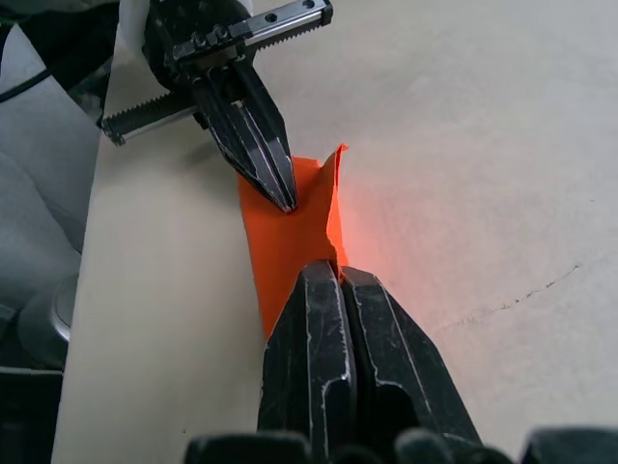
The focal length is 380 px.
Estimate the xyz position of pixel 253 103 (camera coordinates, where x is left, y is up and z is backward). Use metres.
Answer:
(0.026, 0.057, -0.172)

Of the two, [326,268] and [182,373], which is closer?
[326,268]

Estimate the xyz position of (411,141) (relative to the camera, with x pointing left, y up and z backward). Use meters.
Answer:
(-0.047, 0.040, -0.173)

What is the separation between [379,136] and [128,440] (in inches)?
6.34

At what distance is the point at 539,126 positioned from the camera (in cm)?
15.9

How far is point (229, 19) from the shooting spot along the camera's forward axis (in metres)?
0.157

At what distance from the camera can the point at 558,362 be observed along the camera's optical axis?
0.110m

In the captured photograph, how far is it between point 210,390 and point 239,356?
0.015m

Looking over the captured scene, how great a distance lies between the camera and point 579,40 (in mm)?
183

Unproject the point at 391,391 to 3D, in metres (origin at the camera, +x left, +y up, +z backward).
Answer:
(-0.013, -0.025, -0.058)

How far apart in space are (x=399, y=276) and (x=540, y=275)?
0.152ft

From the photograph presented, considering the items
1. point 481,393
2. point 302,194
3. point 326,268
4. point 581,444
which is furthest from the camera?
point 302,194

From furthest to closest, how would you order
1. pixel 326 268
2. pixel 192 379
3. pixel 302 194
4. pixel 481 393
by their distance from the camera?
pixel 302 194, pixel 192 379, pixel 481 393, pixel 326 268

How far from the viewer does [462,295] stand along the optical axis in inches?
5.06

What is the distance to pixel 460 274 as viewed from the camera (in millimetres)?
133

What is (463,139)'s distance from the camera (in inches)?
6.54

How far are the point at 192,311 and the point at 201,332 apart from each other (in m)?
0.011

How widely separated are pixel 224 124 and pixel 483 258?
4.73 inches

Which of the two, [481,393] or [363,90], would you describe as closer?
[481,393]

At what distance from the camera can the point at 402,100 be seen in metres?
0.191

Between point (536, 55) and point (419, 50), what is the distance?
0.193 feet

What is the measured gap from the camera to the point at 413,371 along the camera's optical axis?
0.060 metres

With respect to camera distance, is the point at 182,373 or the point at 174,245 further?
the point at 174,245
